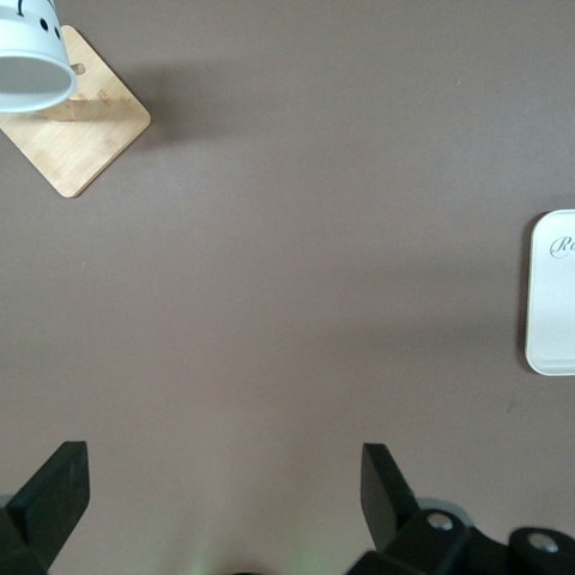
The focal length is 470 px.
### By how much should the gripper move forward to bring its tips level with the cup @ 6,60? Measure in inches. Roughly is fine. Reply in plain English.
Still 7 inches.

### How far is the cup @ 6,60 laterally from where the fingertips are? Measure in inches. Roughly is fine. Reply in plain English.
Close to 7 inches left.

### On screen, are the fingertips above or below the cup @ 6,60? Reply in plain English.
The fingertips appear below the cup @ 6,60 in the photo.

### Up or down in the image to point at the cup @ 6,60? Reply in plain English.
In the picture, up.

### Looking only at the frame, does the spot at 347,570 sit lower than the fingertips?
Yes.

